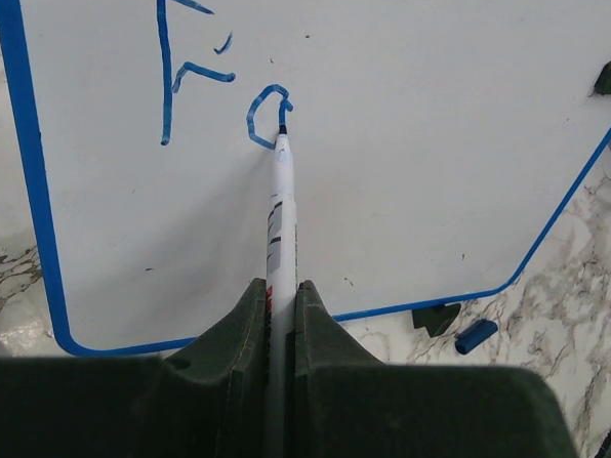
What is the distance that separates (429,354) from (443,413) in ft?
0.959

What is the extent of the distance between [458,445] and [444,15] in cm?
16.3

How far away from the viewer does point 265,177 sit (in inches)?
6.45

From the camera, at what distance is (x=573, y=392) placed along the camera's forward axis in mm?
372

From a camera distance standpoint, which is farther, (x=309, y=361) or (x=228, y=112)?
(x=228, y=112)

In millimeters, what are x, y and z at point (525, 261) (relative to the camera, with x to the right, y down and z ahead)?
(162, 24, 296)

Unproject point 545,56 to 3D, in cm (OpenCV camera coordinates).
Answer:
(11.1, -8.0, 18.7)

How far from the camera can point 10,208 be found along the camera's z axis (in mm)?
196

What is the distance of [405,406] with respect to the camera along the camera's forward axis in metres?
0.032

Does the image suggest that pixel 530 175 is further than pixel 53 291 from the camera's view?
Yes

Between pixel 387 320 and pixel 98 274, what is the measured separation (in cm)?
19.9

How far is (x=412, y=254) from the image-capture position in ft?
0.772

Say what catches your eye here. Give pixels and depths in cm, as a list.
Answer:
- blue marker cap (476,335): 31.7 cm
- white marker (281,204): 13.7 cm

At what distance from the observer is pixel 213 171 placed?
0.153m

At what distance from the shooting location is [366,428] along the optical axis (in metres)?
0.031

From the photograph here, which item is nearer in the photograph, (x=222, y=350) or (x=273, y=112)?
(x=222, y=350)

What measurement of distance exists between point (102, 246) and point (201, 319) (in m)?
0.064

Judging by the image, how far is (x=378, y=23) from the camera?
14.5 cm
